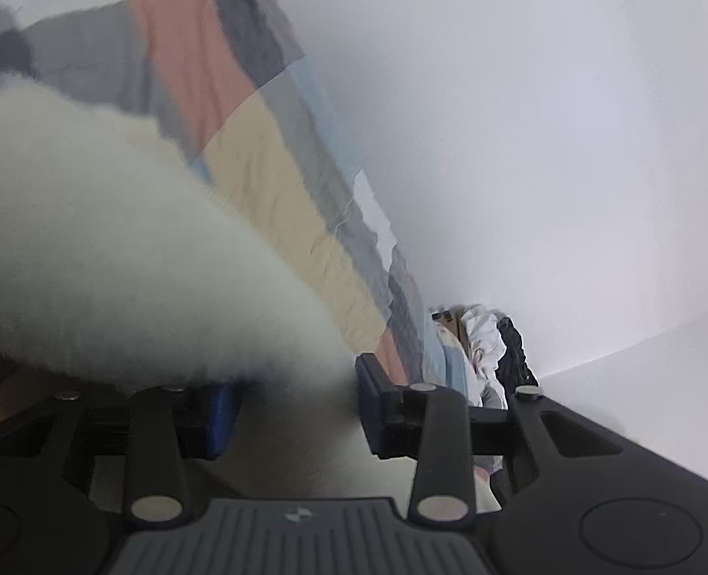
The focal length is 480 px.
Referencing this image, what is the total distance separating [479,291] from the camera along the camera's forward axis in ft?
5.357

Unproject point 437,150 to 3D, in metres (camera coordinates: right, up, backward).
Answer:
(0.250, 0.399, -1.396)

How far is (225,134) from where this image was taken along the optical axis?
20.60 inches

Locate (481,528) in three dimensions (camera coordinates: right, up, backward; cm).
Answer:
(1.9, -3.5, -6.3)

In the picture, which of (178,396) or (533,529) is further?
(178,396)

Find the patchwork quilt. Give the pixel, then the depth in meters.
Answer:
(186, 39), 0.496 meters

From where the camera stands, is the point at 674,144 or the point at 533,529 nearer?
the point at 533,529

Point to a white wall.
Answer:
(562, 104)

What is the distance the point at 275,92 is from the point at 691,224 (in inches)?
57.34

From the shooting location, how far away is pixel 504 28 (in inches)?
46.07

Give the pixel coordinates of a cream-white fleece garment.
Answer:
(76,246)

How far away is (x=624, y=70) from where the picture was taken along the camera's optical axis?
3.834 ft

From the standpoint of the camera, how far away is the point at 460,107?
1.315 meters

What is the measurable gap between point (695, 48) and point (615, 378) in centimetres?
117.3

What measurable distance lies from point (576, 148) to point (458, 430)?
4.801ft

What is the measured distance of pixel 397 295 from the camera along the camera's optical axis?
90.4 centimetres

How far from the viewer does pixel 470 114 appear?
1322 mm

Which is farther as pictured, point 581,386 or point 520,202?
point 581,386

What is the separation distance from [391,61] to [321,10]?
0.247m

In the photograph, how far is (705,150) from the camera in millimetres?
1242
